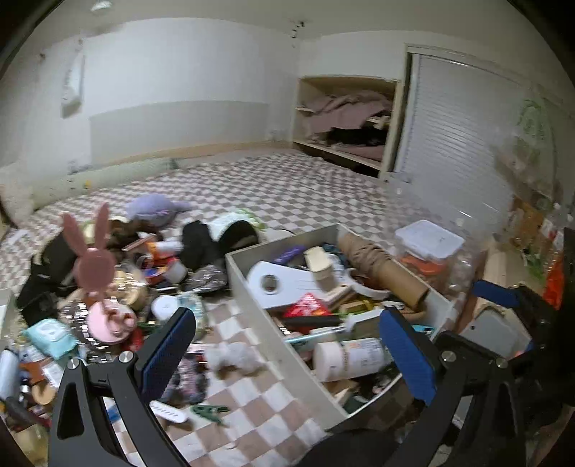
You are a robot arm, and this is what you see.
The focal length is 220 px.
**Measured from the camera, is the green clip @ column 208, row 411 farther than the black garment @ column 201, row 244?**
No.

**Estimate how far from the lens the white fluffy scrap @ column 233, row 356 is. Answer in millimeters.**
277 mm.

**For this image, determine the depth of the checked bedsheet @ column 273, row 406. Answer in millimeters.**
245 mm.

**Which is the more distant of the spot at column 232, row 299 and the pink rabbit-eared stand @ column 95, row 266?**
The spot at column 232, row 299.

